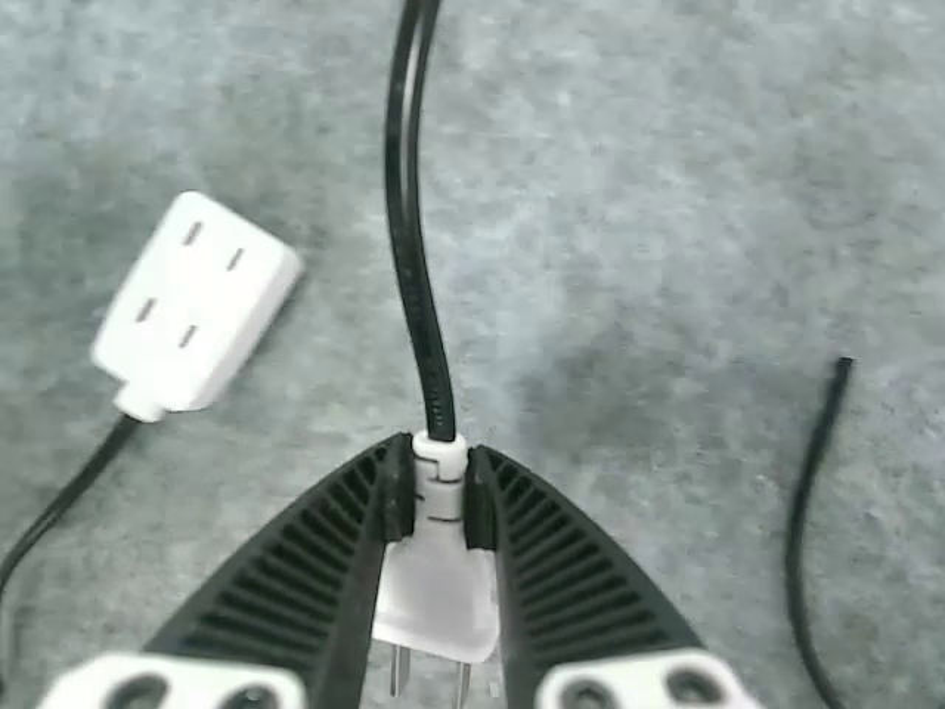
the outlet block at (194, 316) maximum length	5.9 centimeters
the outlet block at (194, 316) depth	17.2 centimeters
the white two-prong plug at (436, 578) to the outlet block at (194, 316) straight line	9.1 centimeters
